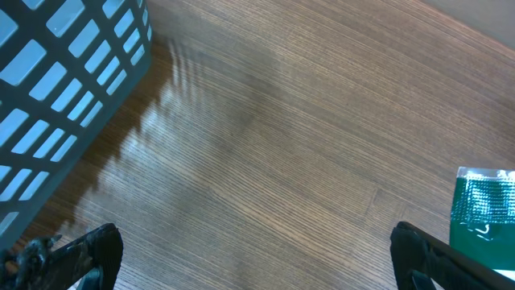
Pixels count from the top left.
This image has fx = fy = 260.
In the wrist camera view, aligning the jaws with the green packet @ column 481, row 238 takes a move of 25.1 cm to the right and 14.8 cm down.
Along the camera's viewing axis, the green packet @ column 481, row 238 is 28.9 cm out.
